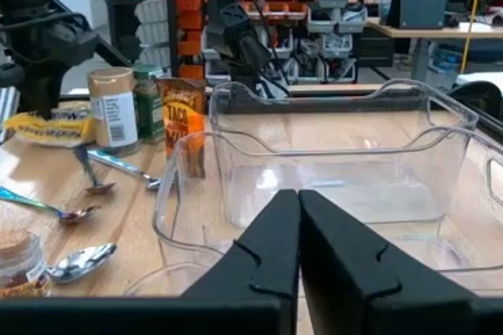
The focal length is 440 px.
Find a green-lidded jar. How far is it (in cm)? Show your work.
Position in the image: (147, 73)
Opposite edges: (148, 65), (150, 141)
Span in the image = sqrt((150 - 148)^2 + (141 - 65)^2) = 76 px
Physical span ≈ 10.8 cm
Depth = focal length * physical span / span in the image = 440 * 10.8 / 76 = 62.5 cm
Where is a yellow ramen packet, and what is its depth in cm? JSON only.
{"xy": [65, 130], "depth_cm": 60.1}
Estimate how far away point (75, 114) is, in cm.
61.6
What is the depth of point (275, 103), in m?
0.751
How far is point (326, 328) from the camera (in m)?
0.079
